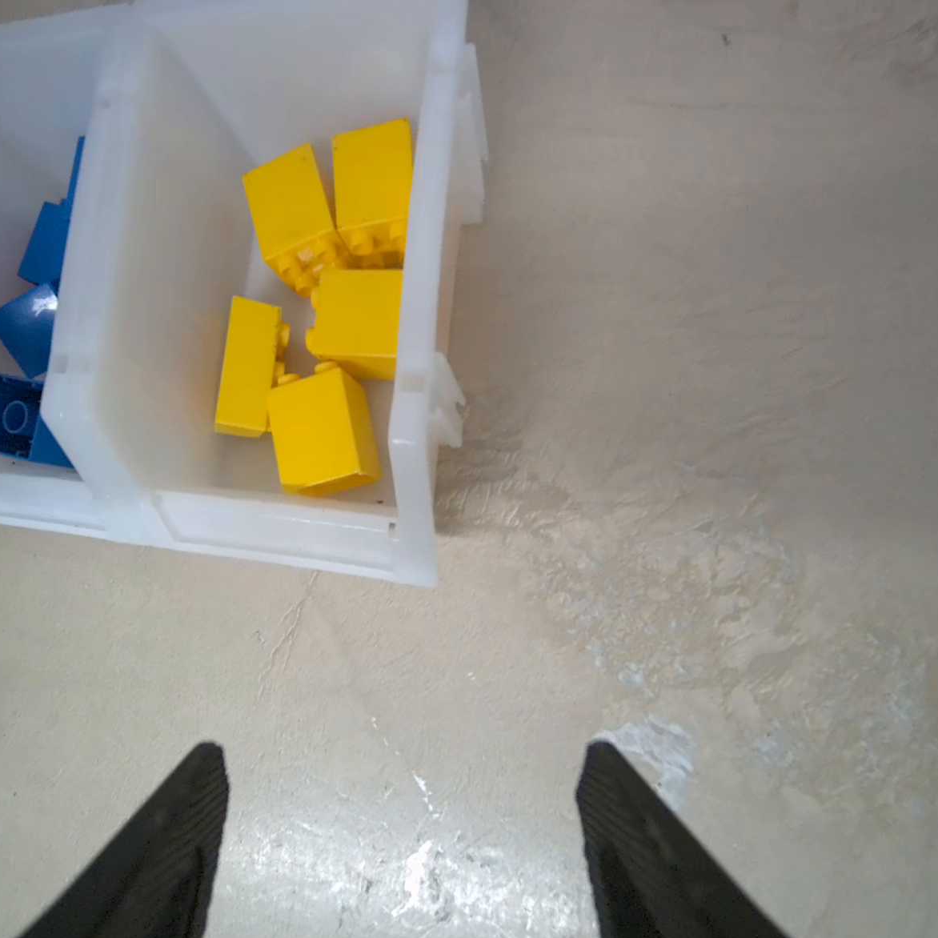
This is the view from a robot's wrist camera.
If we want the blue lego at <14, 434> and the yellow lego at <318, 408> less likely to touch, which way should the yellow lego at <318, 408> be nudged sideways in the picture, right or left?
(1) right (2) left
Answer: 1
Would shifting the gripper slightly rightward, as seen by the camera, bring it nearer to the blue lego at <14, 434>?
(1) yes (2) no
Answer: 2
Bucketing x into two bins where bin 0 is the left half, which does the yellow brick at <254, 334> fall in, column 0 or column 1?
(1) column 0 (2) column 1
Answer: 1
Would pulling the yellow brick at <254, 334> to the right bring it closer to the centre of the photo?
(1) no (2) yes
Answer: 2
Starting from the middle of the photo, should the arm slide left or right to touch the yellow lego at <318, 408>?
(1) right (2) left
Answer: 2
